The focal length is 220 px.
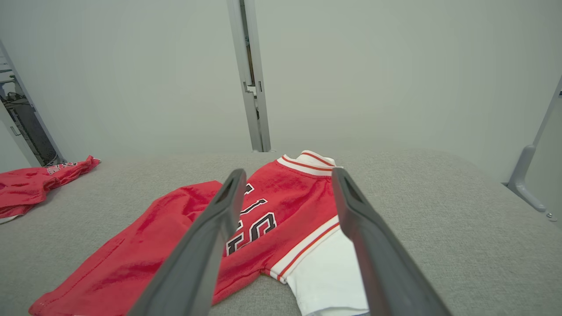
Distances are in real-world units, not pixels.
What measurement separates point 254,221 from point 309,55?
1.977 feet

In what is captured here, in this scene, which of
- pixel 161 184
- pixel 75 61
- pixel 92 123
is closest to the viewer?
pixel 161 184

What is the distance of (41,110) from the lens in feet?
2.992

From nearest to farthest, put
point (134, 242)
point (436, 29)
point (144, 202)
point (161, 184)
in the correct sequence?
1. point (134, 242)
2. point (144, 202)
3. point (161, 184)
4. point (436, 29)

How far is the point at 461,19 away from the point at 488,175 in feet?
1.622

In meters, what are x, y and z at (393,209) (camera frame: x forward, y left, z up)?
(0.318, -0.165, -0.078)

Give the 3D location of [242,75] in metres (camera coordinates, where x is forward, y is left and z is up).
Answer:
(0.746, 0.136, 0.280)

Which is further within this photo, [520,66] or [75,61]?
[75,61]

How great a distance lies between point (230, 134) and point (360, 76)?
51.2 cm

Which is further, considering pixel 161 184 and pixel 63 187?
pixel 63 187

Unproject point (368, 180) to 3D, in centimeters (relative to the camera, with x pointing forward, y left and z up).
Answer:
(38.6, -15.5, -4.3)

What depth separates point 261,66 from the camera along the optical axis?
725 millimetres

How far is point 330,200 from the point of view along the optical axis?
1.003ft

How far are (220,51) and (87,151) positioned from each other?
0.817 metres

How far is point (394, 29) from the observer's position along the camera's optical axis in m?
0.631

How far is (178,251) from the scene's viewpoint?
0.065 meters

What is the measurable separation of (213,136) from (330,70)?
0.503m

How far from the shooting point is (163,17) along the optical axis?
68.9cm

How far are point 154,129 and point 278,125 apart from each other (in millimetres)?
520

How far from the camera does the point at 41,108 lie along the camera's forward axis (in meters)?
0.906

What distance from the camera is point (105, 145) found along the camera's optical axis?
953 mm

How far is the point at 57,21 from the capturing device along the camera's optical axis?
72.8 centimetres

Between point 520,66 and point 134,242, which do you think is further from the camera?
point 520,66
